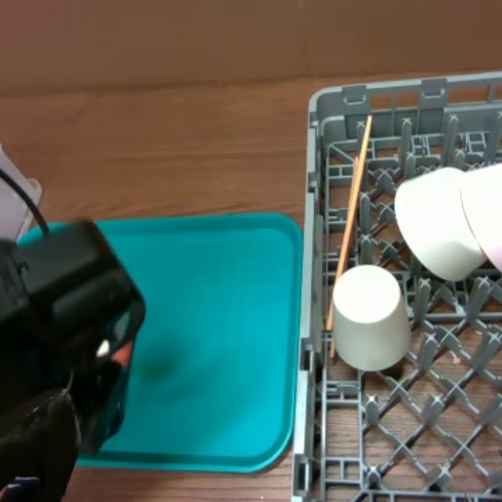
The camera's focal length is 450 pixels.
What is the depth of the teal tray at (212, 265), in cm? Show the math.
True size ≈ 30.1 cm
Opposite edges: (184, 468), (198, 218)
Size in the image = sqrt((198 - 184)^2 + (468 - 218)^2) = 250 px
Distance from the camera = focal length * true size / size in the image = 450 * 30.1 / 250 = 54.2 cm
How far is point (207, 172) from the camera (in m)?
0.663
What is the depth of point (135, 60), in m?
0.753
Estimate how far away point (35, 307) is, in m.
0.258
